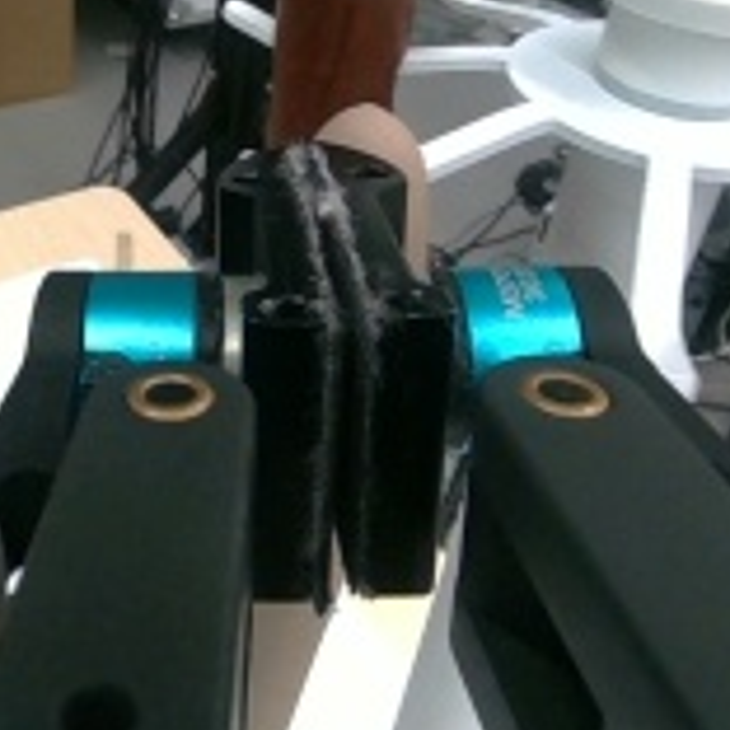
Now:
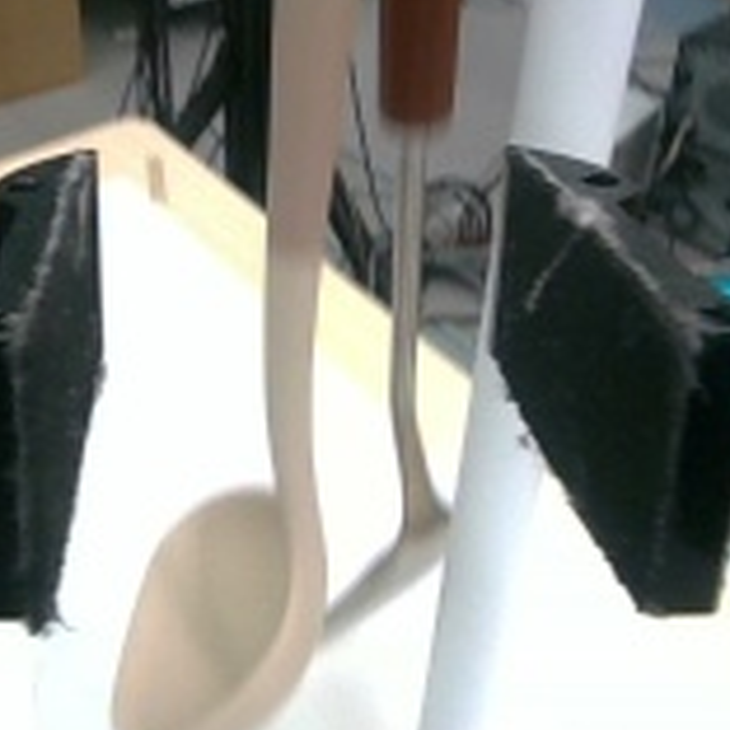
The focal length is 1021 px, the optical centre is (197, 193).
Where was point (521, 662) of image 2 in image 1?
out of view
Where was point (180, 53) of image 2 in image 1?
[171, 77]
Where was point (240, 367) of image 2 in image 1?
hidden
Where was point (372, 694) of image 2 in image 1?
out of view
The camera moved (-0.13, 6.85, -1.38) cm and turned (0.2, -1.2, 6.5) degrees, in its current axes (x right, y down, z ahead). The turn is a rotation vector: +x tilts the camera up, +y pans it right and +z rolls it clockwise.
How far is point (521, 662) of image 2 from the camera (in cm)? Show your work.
In image 1: out of view, so can't triangulate
Depth ~ 43.7 cm
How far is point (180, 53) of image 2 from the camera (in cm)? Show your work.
In image 1: (171, 77)
Lens distortion: small
Without the rotation = (171, 77) rotated by (-0.2, 1.2, -6.5) degrees = (180, 83)
Disparity in y = 83 - 53 = 30 px
Pixels from centre = 83 - 193 = -110 px
Depth = (focal length * move down - pixels from centre * move ahead) / disparity = (1021 * 6.85 - (-110) * (-1.38)) / 30 = (6993.85 - 151.8) / 30 = 6842.05 / 30 = 228.1 cm
